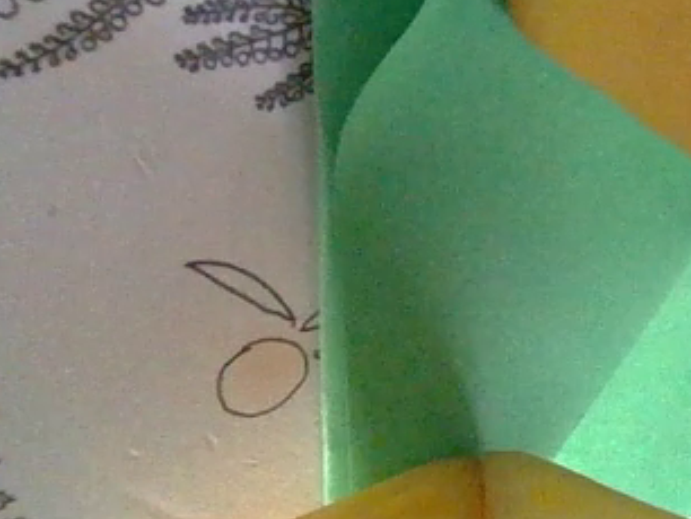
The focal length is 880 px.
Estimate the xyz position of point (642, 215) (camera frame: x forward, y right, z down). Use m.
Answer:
(0.090, 0.031, -0.005)

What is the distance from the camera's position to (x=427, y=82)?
0.073 metres

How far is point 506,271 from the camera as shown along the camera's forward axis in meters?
0.084

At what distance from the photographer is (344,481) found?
90 mm

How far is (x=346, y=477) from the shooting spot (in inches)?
3.53

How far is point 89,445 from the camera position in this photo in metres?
0.076

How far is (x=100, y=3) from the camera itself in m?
0.063

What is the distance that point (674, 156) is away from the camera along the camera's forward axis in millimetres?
88

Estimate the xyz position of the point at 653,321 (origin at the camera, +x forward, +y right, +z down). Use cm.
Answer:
(9.9, 3.6, 0.7)

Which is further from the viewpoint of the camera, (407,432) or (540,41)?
(407,432)

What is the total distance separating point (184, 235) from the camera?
7.3 cm

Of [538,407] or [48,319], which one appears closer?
[48,319]

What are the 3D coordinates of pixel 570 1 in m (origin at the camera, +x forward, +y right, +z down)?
(0.062, 0.016, -0.019)

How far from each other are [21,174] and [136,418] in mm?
23

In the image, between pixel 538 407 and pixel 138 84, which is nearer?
pixel 138 84

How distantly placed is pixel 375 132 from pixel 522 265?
2.2 centimetres

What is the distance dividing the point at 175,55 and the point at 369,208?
0.81 inches

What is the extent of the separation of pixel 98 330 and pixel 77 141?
0.016 metres

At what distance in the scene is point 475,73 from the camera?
7.4 cm

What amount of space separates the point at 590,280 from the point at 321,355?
0.095ft
